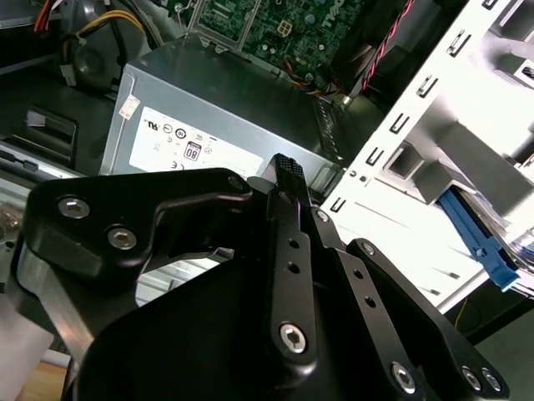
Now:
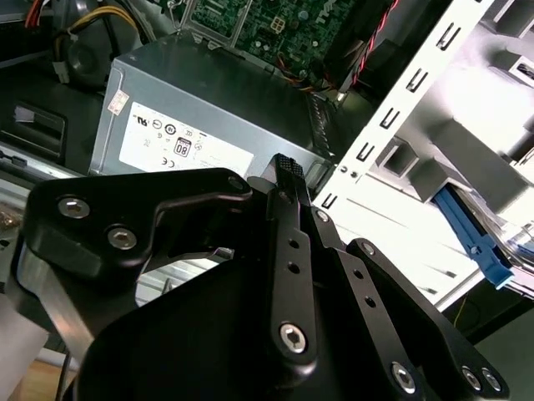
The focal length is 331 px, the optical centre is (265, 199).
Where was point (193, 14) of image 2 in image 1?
[201, 18]
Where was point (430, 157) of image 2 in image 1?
[434, 159]
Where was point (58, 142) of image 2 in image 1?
[69, 146]
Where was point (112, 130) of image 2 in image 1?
[122, 135]
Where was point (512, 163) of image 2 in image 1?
[516, 165]
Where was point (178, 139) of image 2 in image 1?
[189, 143]
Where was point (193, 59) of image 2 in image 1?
[202, 63]
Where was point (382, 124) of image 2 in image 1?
[392, 129]
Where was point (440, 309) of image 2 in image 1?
[442, 310]
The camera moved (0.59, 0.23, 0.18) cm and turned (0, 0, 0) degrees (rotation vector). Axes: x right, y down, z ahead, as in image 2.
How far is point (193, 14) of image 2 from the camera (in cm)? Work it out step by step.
In image 1: (201, 18)
Lens distortion: small
With the camera's turn undone = (201, 18) rotated by (0, 0, 0) degrees = (201, 18)
Parallax in x = 201 - 193 = 8 px, too small to triangulate
Depth by eye: about 27.6 cm
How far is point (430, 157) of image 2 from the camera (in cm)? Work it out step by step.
In image 1: (434, 159)
Lens distortion: small
With the camera's turn undone = (434, 159) rotated by (0, 0, 0) degrees = (434, 159)
Parallax in x = 434 - 430 = 4 px, too small to triangulate
Depth by eye: about 36.7 cm
